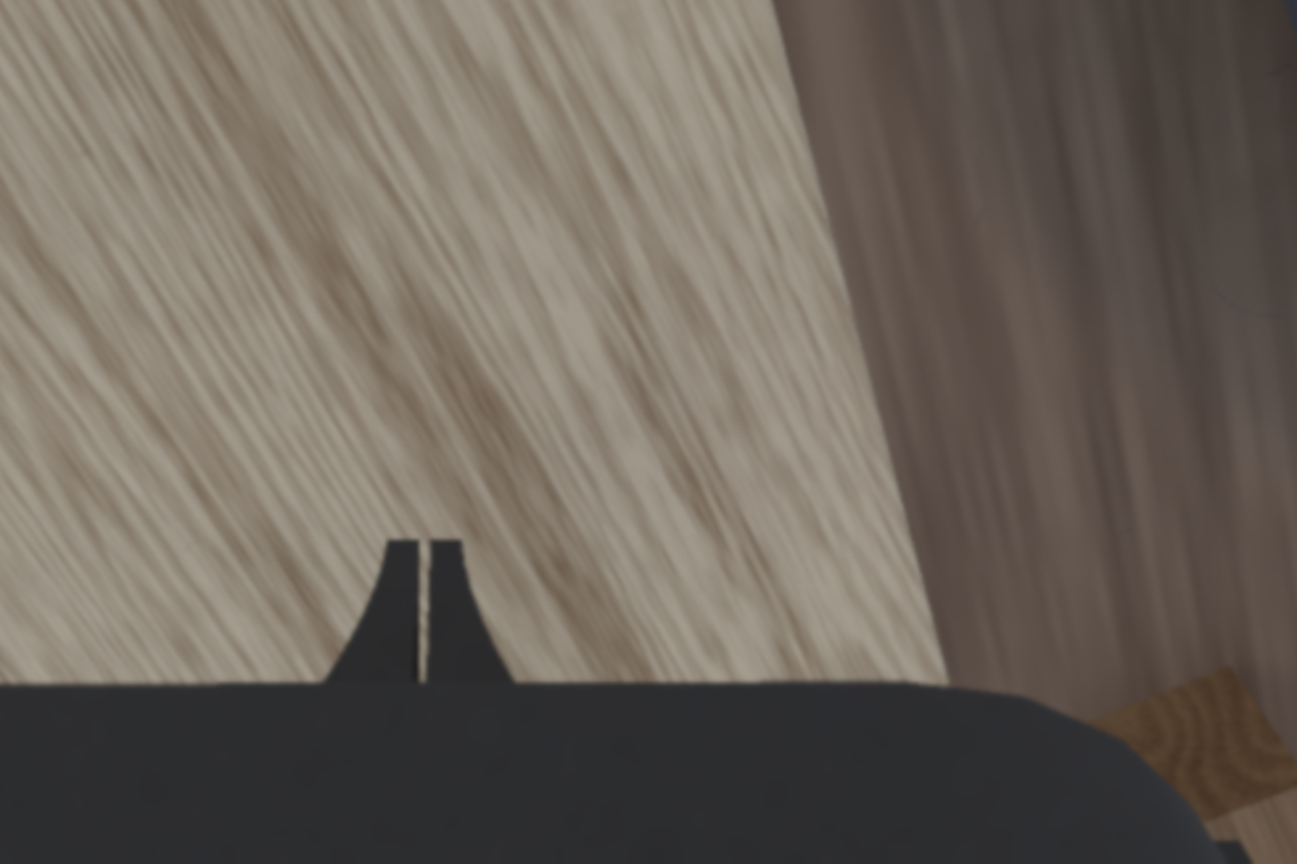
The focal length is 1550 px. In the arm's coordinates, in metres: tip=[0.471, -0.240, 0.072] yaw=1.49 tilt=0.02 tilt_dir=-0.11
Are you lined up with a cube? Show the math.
Cube: pixel (1224, 764)
Where the gripper would land: (432, 298)
Error right in the picture ≈ 0.120 m
Error up in the picture ≈ -0.071 m
Picture right, in the arm's axes = (cos(yaw), sin(yaw)) = (cos(1.49), sin(1.49)) = (0.081, 0.997)
Picture up, in the arm's axes = (-sin(yaw), cos(yaw)) = (-0.997, 0.081)
Move = error right × picture right + error up × picture up = 0.120 × (0.081, 0.997) + (-0.071) × (-0.997, 0.081) = (0.081, 0.114) m
Goal = tip + move = (0.471, -0.240) + (0.081, 0.114) = (0.552, -0.126) m
Distance to move = √(0.081² + 0.114²) = 0.140 m
Lined up (within 0.02 m)? 0.140 ≥ 0.02, so no
